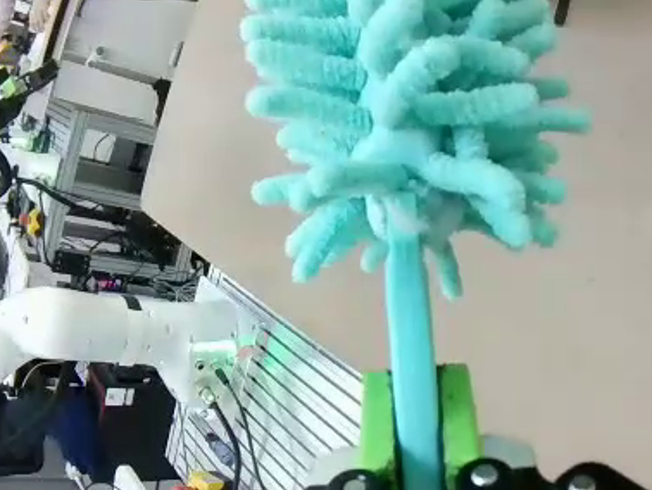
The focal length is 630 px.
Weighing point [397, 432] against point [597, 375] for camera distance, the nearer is point [397, 432].
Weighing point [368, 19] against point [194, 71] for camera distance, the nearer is point [368, 19].
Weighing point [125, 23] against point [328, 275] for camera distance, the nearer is point [328, 275].
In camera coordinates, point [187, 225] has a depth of 1199 mm.
